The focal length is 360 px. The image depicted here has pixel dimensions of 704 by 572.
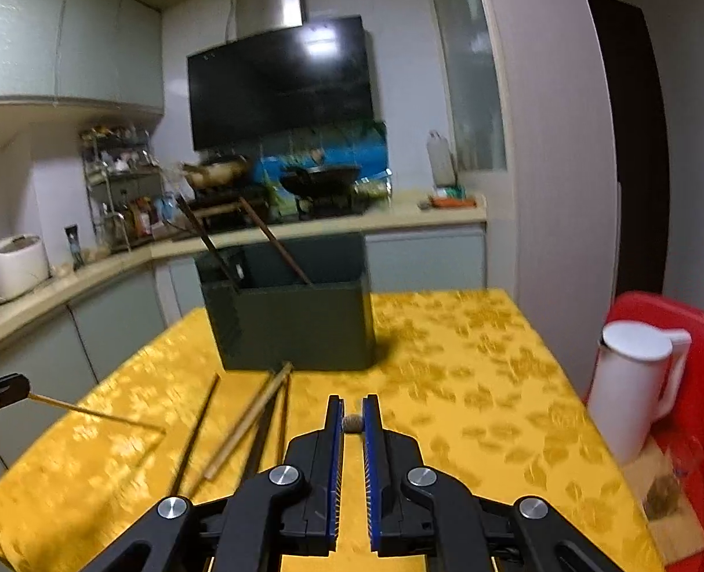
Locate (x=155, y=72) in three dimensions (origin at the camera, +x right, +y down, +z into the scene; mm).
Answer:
(-1022, -1156, 1431)

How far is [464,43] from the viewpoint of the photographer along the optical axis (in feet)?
3.18

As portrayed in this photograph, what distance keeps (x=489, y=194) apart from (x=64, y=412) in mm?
1372

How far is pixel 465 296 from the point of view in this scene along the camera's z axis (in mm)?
635

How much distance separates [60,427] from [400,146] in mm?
1574

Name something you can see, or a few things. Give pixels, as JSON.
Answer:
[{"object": "pale chopstick", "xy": [95, 413]}]

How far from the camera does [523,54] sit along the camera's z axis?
65.6 cm

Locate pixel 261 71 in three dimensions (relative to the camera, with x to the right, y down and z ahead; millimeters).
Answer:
(-394, -964, 1347)

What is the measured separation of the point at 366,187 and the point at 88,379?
1.35 meters

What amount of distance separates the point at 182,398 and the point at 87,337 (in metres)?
0.73

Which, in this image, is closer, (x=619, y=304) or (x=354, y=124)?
(x=619, y=304)

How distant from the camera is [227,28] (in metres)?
1.38

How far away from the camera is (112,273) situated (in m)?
0.97

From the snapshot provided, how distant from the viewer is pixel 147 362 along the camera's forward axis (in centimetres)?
51.7

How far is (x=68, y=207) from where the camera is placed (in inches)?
44.29

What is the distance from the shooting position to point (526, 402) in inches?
12.73

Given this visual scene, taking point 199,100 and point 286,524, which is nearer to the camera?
point 286,524

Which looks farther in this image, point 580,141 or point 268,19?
point 268,19
